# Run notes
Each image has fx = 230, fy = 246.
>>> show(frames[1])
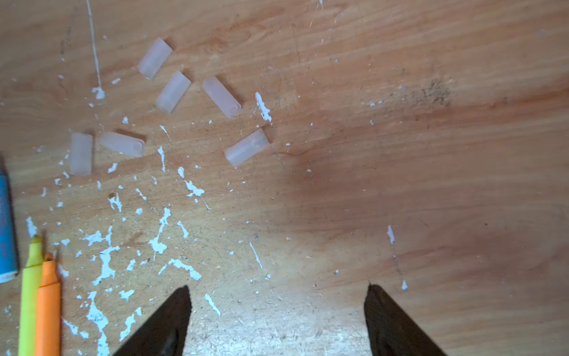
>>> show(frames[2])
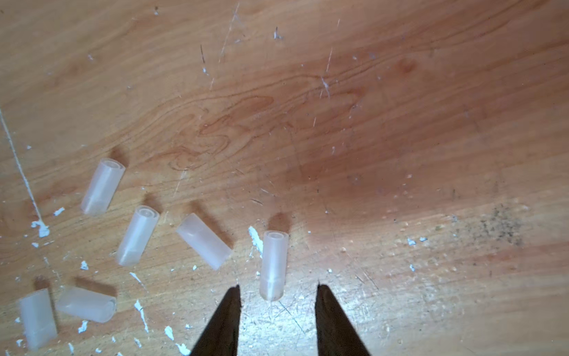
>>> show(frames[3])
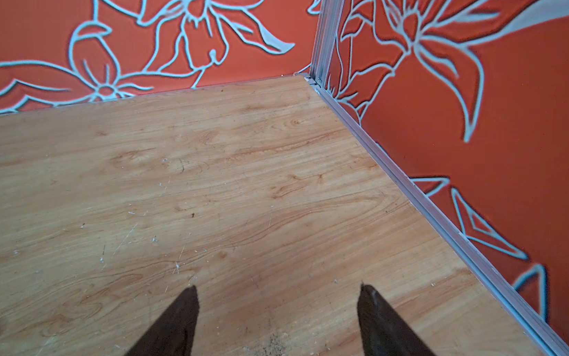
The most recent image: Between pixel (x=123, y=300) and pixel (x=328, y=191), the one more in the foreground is pixel (x=123, y=300).
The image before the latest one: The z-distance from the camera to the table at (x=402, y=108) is 5.4 inches.
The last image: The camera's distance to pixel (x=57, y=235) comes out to 10.0 inches.
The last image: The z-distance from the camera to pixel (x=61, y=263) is 9.4 inches.
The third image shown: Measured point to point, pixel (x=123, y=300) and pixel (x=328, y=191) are 10.1 inches apart.
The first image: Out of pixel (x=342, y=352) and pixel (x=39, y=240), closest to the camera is pixel (x=342, y=352).
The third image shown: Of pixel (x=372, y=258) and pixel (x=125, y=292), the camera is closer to pixel (x=125, y=292).
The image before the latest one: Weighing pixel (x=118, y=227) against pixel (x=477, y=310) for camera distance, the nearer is pixel (x=477, y=310).
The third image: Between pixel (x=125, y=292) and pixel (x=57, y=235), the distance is 4.3 inches.
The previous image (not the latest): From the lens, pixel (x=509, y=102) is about 5.1 inches away.
